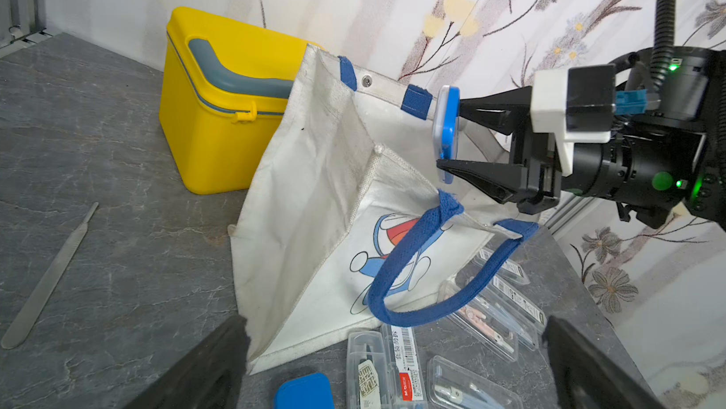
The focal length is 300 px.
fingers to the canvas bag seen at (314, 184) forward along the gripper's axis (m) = 0.137
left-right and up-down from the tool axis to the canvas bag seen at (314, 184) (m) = 0.064 left and 0.031 down
